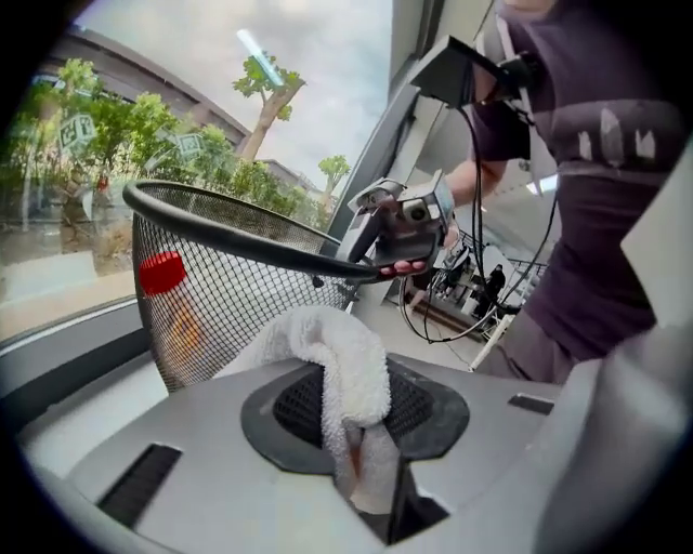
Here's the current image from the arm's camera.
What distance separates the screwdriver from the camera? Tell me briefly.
I'd need a view that shows the screwdriver, and this one doesn't.

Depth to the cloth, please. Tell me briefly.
From where the picture was taken, the cloth is about 9.4 cm away.

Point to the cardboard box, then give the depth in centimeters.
There isn't a cardboard box in this view.

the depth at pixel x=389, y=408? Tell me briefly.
Pixel x=389, y=408 is at a depth of 8.4 cm.

